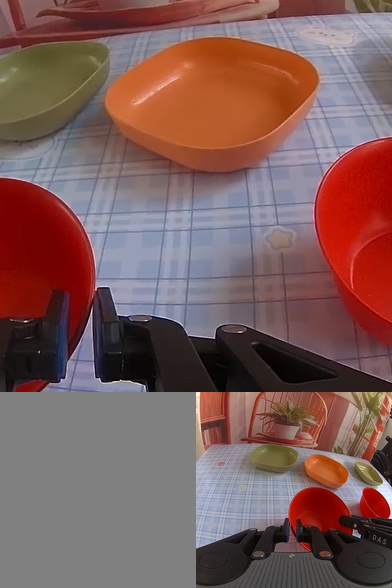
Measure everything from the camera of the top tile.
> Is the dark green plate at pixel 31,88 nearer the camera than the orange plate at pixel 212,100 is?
No.
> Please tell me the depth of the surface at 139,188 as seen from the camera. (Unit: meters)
About 0.291 m.
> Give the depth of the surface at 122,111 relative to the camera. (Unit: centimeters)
Its depth is about 32.8 cm.
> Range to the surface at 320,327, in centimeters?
It's about 20.5 cm away.
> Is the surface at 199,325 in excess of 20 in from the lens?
No.
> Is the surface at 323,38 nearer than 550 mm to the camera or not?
Yes.
